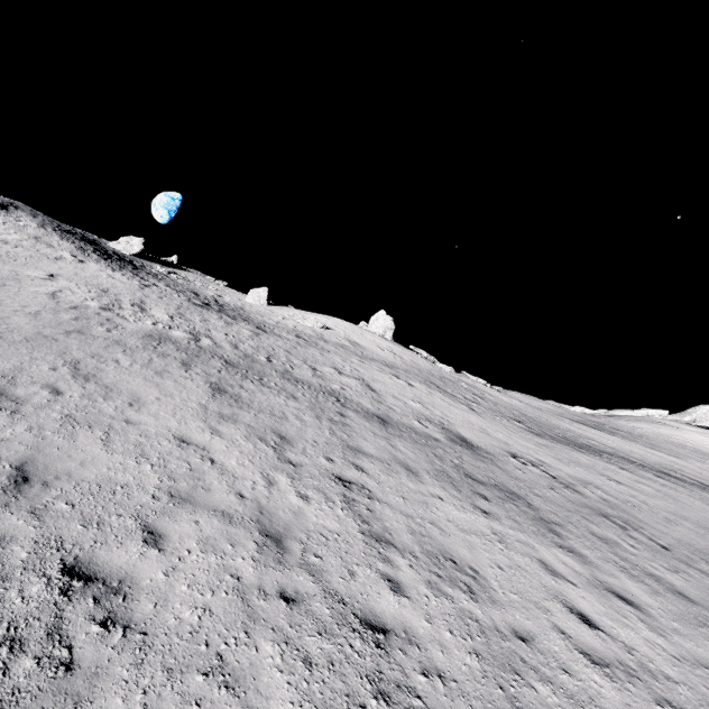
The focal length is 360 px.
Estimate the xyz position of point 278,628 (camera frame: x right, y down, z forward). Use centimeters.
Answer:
(-102, 371, 484)

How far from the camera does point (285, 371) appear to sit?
1784 centimetres

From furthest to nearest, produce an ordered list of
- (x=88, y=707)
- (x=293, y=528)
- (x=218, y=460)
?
(x=218, y=460) > (x=293, y=528) > (x=88, y=707)

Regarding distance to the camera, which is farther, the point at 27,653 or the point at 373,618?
the point at 373,618

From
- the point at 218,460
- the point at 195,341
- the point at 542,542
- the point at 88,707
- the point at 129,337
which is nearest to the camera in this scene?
the point at 88,707

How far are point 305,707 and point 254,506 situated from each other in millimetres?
3643

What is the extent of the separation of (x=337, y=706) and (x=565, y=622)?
518cm

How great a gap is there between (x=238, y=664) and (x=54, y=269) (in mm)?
26149

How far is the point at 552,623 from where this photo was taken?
6730mm

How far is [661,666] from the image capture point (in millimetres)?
6512

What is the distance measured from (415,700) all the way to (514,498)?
8579mm

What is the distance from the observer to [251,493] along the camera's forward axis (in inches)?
301

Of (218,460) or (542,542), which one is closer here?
(218,460)

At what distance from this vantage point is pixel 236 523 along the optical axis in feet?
21.6

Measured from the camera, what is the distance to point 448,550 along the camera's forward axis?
7943mm

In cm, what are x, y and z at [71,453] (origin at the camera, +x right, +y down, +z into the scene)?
(-542, 191, 687)

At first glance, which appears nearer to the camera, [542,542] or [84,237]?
[542,542]

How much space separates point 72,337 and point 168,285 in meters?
22.2

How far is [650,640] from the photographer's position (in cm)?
713

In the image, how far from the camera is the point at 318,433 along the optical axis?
39.0 feet

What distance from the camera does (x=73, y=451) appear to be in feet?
22.8

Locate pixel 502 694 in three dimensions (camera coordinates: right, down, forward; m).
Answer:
(2.06, 4.76, 4.99)

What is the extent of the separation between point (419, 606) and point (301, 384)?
37.9 ft
